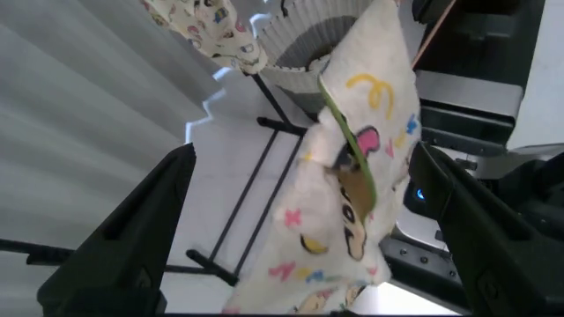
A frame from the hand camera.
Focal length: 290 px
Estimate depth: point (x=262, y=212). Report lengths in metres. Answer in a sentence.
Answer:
In camera coordinates, point (x=262, y=212) has a depth of 1.292 metres.
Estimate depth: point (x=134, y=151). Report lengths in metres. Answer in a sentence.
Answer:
In camera coordinates, point (x=134, y=151) has a depth of 1.388 metres.
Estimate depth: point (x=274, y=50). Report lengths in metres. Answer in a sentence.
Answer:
In camera coordinates, point (x=274, y=50) has a depth of 1.142 metres.
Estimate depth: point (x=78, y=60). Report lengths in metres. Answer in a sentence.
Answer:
In camera coordinates, point (x=78, y=60) has a depth of 1.065 metres.
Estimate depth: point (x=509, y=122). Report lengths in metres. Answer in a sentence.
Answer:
In camera coordinates, point (x=509, y=122) has a depth of 0.381 metres.
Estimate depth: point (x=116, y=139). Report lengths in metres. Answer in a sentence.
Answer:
In camera coordinates, point (x=116, y=139) has a depth of 1.294 metres.
